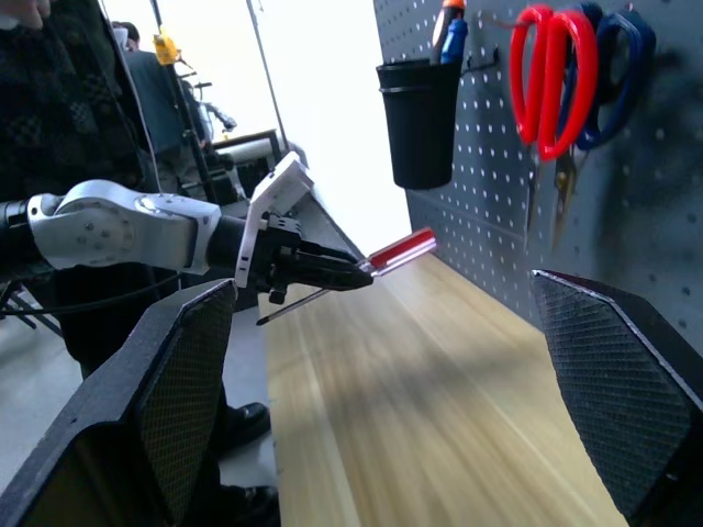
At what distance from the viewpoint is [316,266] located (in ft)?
1.23

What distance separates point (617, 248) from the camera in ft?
1.07

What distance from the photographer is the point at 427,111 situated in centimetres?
40.0

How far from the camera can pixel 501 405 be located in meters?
0.37

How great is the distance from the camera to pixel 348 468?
1.149ft

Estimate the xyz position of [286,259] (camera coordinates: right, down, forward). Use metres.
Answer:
(-0.049, -0.003, 0.367)

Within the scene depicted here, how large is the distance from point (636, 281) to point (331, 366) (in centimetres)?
30.6

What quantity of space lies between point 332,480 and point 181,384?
31.3 centimetres

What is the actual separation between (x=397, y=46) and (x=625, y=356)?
623 mm

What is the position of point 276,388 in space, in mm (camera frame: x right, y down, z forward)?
(-75, 138, 477)

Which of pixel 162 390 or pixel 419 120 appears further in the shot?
pixel 419 120

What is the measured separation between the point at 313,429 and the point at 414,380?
0.11m

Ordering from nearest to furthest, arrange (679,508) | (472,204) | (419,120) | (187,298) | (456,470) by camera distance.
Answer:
1. (679,508)
2. (187,298)
3. (456,470)
4. (419,120)
5. (472,204)

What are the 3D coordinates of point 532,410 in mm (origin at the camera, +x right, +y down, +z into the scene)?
(158, 124, 360)

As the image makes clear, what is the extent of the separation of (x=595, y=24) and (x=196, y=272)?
0.34m

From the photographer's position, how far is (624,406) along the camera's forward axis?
0.07 m

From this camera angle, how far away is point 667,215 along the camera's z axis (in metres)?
0.28

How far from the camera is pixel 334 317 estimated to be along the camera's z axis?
0.59 metres

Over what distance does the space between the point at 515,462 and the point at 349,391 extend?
6.86 inches

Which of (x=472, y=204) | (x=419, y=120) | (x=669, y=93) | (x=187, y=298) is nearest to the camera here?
(x=187, y=298)

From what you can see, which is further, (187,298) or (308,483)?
(308,483)

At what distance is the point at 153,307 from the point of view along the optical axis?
0.08 metres

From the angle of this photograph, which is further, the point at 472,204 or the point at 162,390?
the point at 472,204
